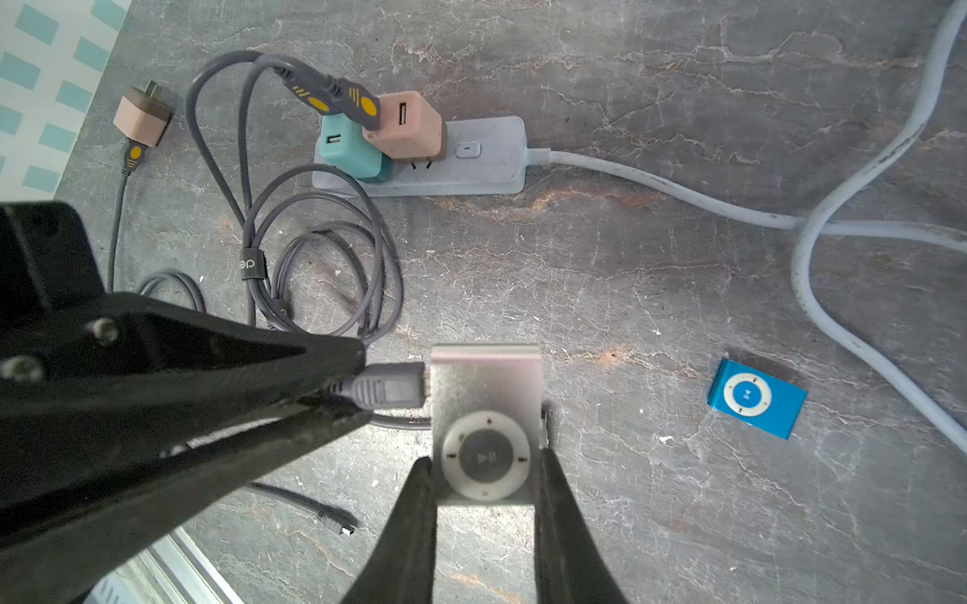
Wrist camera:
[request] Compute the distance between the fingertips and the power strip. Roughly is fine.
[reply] Looks like 19 centimeters.
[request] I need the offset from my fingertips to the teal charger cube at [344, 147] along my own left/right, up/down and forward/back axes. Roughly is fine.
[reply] About 9 centimeters left, 7 centimeters up and 17 centimeters forward.
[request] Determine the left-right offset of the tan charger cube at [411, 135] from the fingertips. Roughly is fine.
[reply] Probably 4 centimeters left.
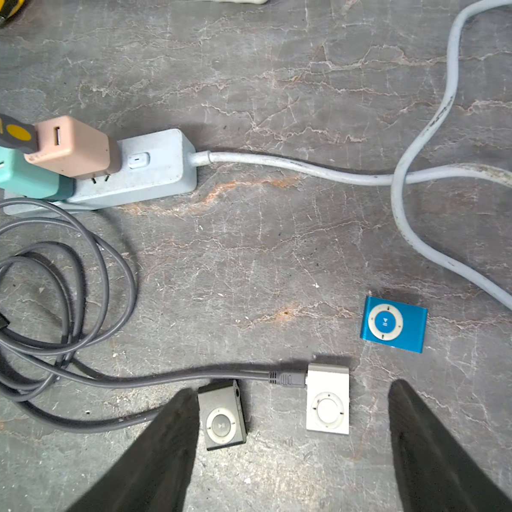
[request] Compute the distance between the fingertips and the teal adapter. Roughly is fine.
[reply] Looks like 24 centimeters.
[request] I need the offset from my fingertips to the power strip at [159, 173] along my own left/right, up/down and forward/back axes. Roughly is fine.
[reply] About 11 centimeters left, 4 centimeters up and 17 centimeters forward.
